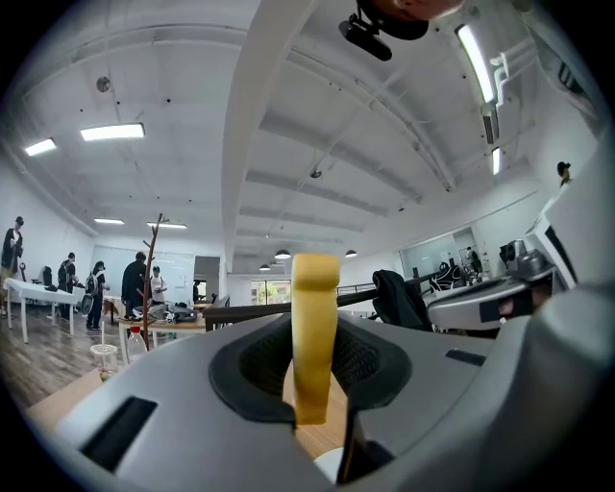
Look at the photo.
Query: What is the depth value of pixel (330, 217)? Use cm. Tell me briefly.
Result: The range from the camera to pixel (330, 217) is 554.7cm.
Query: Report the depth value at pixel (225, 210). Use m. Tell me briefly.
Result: Relative to the camera, pixel (225, 210) sits at a depth of 1.784m.
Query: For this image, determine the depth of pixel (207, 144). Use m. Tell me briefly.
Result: From the lens, pixel (207, 144) is about 2.121m away.
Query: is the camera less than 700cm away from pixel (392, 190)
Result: Yep.
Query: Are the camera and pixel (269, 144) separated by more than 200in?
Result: Nope.
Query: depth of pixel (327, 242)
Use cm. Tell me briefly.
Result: Looking through the camera, pixel (327, 242) is about 738.1cm away.
